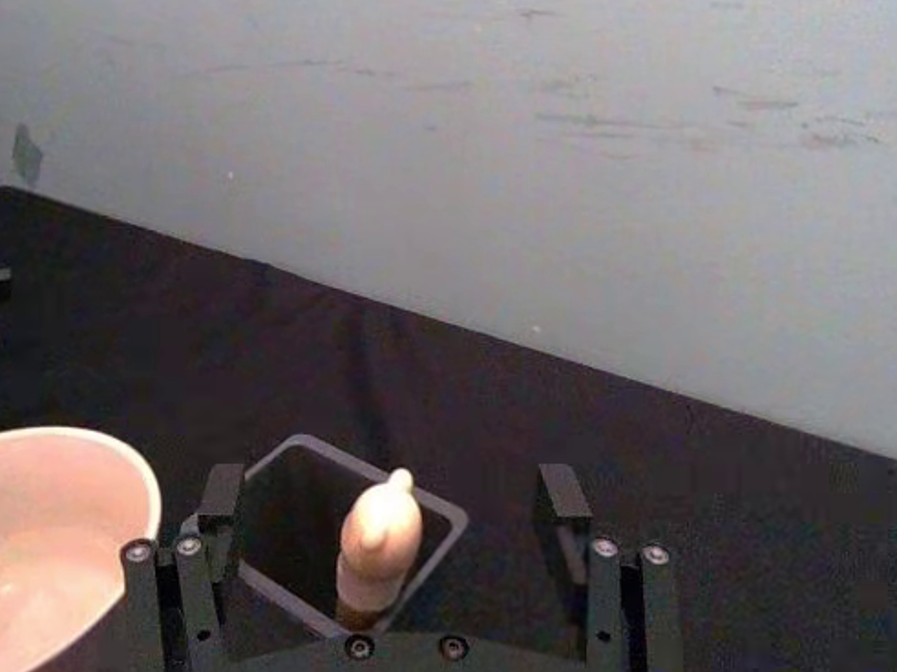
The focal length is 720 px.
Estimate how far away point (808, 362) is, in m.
0.392
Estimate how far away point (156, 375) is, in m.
0.478
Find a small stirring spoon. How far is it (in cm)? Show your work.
Pixel: (379, 541)
Endpoints: (340, 541), (418, 553)
Apparent span = sqrt((418 - 340)^2 + (553 - 541)^2) = 79 px
Physical span: about 1.7 cm
Distance from the camera = focal length * physical span / apparent span = 720 * 1.7 / 79 = 15.5 cm
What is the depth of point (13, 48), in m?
0.754
